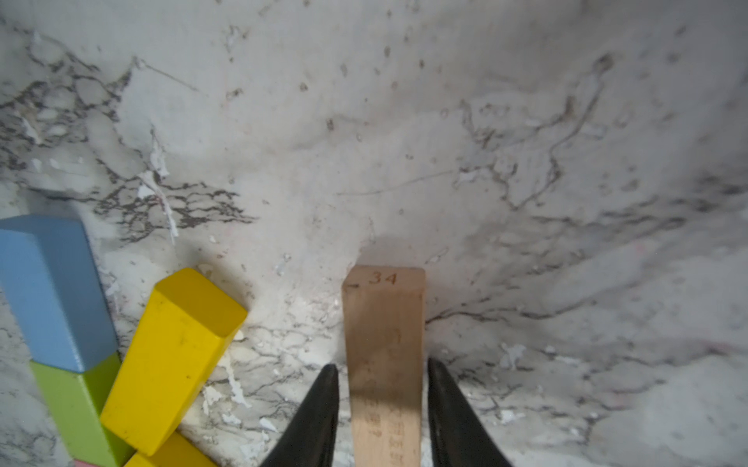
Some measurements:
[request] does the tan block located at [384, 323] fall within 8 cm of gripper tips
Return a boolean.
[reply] True
